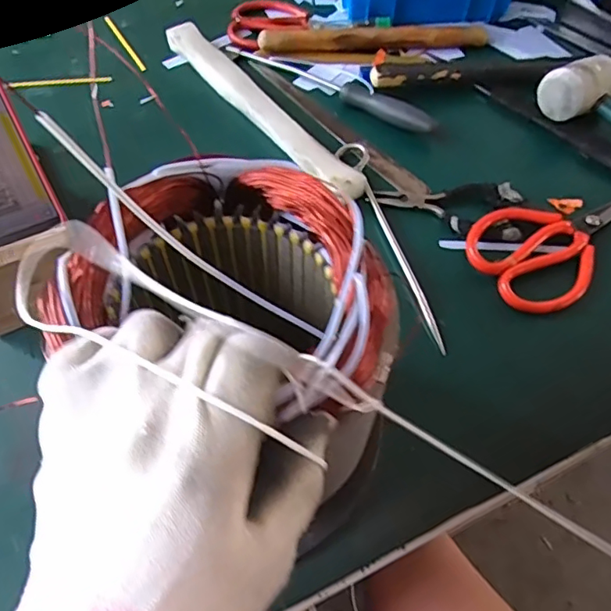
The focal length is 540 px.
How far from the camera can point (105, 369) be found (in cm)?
17.7

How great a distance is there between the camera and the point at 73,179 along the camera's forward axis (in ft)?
1.597

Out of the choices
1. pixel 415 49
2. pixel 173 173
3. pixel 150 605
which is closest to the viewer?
pixel 150 605

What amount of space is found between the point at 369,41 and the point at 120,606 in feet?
1.885

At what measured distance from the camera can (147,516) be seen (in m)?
0.155

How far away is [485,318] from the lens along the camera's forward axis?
1.374 feet

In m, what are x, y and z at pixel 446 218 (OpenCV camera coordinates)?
(0.119, -0.073, 0.454)

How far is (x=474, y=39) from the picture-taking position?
1.880 feet

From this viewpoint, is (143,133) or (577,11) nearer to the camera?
(143,133)

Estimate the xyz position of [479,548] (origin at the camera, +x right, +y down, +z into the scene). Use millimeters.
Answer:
(322, 451, 998)

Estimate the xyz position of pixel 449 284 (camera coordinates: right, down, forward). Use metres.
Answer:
(0.114, -0.016, 0.428)

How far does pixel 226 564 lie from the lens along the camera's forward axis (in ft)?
0.519

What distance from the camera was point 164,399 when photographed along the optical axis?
0.555 feet

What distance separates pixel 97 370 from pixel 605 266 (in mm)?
404

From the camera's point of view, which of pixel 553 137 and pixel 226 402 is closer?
pixel 226 402

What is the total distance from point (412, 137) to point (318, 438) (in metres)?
0.405

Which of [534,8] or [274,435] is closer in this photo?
[274,435]

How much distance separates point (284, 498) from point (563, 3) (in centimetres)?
65.4

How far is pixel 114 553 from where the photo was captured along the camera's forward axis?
155 mm

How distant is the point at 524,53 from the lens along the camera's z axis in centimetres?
57.6

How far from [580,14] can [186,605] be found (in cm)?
68.2

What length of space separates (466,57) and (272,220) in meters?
0.424

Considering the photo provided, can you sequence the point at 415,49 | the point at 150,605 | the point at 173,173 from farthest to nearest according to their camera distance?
the point at 415,49 → the point at 173,173 → the point at 150,605
